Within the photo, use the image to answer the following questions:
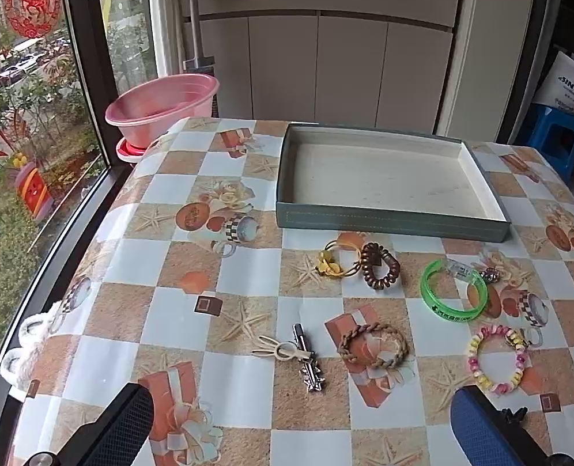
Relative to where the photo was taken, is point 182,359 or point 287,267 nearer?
point 182,359

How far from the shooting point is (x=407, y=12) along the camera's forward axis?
1224 mm

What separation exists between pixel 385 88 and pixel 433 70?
9.51 inches

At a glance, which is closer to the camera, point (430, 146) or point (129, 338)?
point (129, 338)

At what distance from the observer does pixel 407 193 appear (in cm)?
46.5

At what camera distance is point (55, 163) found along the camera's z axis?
3.064 ft

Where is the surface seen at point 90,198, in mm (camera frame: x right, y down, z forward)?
(-687, -142, 1116)

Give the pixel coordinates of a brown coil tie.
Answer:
(379, 266)

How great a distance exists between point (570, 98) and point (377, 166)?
1.463 m

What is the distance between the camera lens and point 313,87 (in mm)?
1533

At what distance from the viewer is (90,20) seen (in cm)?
87.8

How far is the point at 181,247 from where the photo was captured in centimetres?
38.6

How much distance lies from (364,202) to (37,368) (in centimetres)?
42.6

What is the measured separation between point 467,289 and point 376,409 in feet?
0.578

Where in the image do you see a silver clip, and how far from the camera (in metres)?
(304, 357), 0.283 metres

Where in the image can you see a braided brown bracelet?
(373, 345)

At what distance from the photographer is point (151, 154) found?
545mm

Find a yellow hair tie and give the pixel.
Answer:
(333, 262)

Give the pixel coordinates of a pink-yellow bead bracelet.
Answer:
(496, 357)

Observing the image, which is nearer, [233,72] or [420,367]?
[420,367]

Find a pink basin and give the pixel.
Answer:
(162, 109)

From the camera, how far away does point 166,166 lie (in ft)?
1.655

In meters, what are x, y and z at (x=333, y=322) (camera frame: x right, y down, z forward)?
(0.044, 0.083, 0.321)
